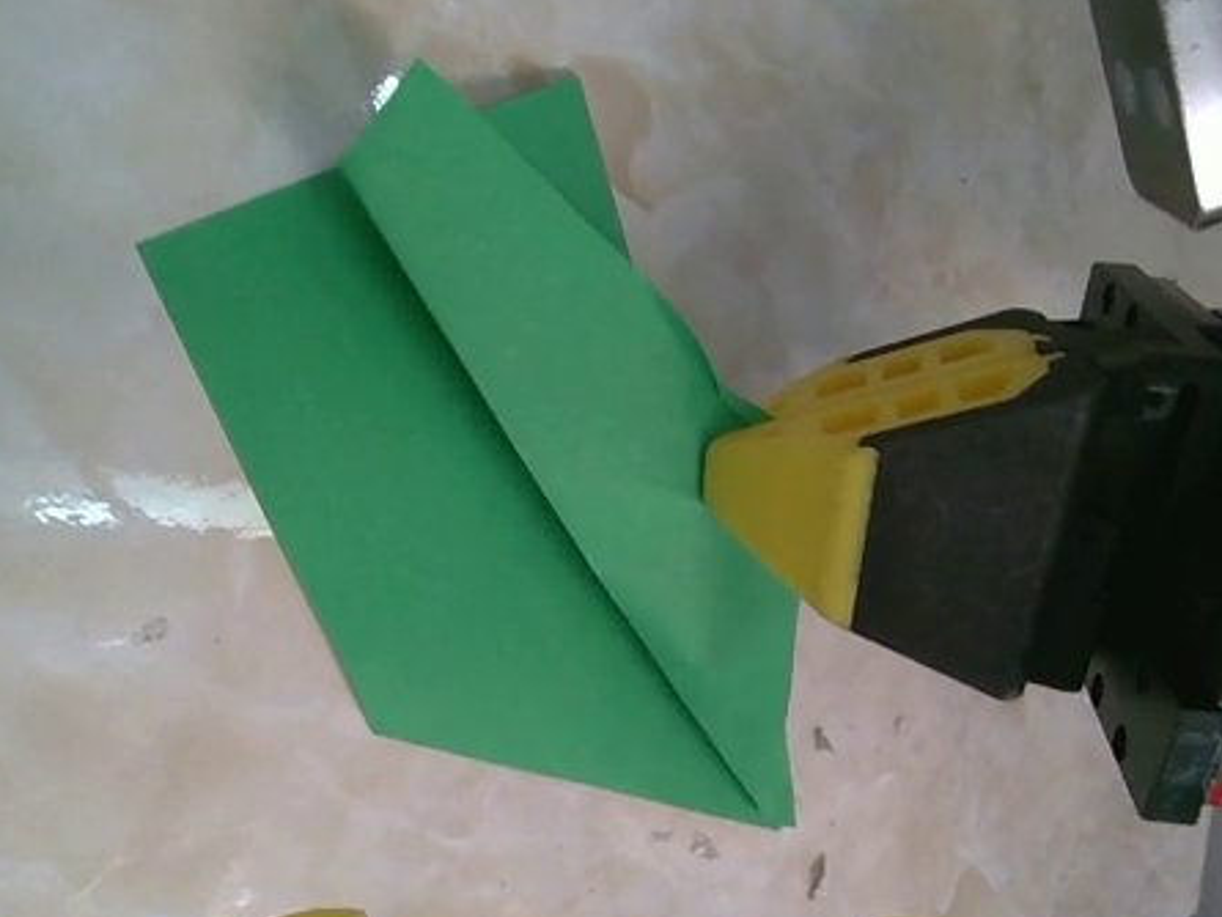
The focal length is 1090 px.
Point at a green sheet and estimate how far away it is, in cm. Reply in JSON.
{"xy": [473, 413], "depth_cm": 20.0}
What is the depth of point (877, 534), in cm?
17.3
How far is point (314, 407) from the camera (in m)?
0.176
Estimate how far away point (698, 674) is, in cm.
23.4
